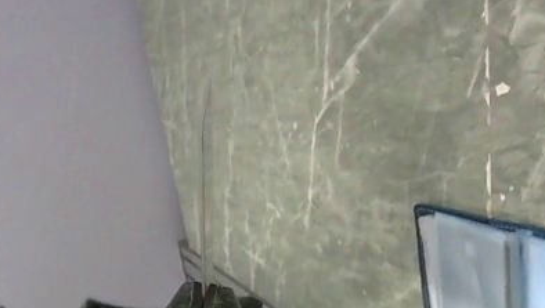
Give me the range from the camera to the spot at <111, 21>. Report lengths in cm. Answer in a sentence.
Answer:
Relative to the camera, the spot at <111, 21> sits at a depth of 74.2 centimetres.
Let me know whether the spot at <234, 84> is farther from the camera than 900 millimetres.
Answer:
no
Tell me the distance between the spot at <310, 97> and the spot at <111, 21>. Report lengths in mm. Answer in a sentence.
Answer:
Going straight from the spot at <310, 97> to the spot at <111, 21> covers 370 millimetres.
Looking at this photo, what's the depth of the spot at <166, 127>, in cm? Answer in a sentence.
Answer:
In camera coordinates, the spot at <166, 127> has a depth of 76.6 centimetres.
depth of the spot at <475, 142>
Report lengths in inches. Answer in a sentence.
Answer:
The z-distance from the camera to the spot at <475, 142> is 13.6 inches.
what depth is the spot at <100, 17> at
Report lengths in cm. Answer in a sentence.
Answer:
Measured from the camera, the spot at <100, 17> is 73.3 centimetres away.
